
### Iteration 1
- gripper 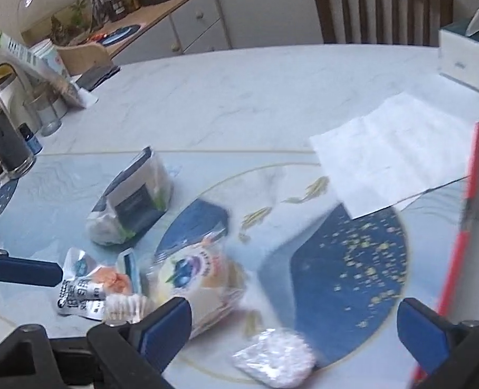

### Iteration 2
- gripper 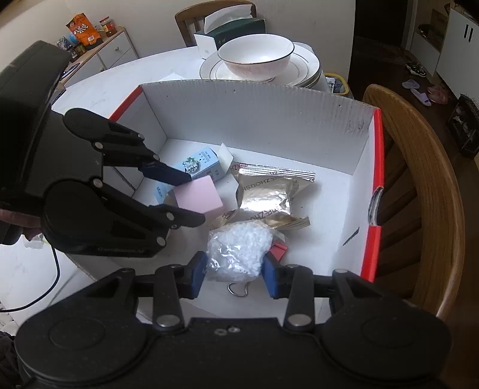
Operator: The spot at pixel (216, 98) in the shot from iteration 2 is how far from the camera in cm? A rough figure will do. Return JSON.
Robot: {"result_cm": 23}
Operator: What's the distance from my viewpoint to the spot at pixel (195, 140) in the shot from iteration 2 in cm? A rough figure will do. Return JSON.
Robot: {"result_cm": 31}
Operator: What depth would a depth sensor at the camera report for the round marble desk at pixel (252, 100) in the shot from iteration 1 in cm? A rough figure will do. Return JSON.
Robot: {"result_cm": 57}
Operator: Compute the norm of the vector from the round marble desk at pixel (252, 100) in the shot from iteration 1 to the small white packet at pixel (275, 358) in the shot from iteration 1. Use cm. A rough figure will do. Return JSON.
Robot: {"result_cm": 40}
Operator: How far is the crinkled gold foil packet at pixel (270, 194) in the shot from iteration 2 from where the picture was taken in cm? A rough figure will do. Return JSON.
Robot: {"result_cm": 20}
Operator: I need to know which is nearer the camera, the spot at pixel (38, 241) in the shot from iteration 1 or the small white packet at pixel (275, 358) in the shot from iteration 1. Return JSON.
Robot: {"result": "small white packet at pixel (275, 358) in the shot from iteration 1"}
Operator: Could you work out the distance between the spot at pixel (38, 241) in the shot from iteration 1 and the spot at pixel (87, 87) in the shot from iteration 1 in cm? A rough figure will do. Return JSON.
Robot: {"result_cm": 45}
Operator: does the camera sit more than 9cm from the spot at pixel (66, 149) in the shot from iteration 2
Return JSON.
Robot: {"result": true}
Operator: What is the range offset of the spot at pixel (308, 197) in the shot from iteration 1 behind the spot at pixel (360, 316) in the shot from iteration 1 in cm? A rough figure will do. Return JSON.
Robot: {"result_cm": 11}
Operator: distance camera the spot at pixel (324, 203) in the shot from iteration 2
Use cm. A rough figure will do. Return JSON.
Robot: {"result_cm": 24}
